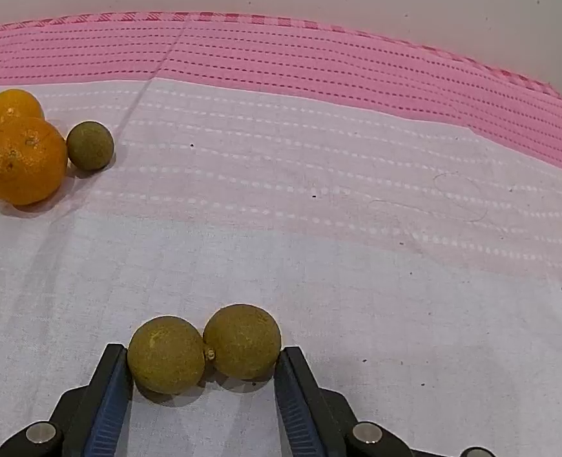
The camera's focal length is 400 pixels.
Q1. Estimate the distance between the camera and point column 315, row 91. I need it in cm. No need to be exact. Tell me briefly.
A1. Roughly 27cm.

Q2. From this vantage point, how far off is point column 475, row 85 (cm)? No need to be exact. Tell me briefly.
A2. Somewhere near 33cm.

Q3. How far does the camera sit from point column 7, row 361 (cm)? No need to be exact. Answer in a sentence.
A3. It's 11cm away.

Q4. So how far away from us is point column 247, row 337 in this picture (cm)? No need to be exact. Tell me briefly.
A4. Roughly 11cm.

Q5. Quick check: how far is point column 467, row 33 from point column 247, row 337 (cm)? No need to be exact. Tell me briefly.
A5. Estimated: 41cm.

